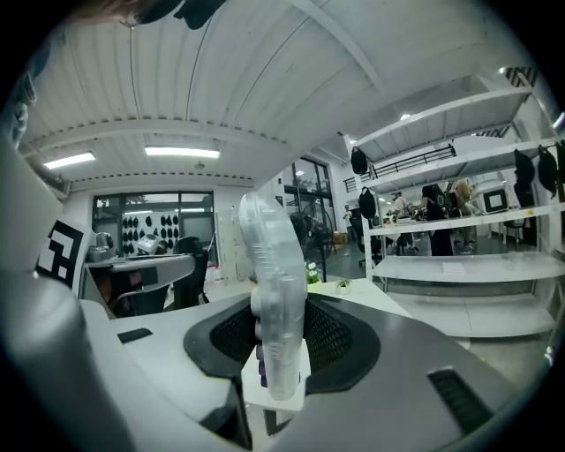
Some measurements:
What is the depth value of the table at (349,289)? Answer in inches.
around 23.1 in
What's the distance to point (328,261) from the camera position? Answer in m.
around 3.180 m
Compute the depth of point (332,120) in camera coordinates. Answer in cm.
around 170.0 cm
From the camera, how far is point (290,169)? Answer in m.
around 5.596 m
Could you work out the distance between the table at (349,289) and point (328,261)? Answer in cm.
around 277.8 cm
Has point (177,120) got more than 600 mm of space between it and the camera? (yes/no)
yes
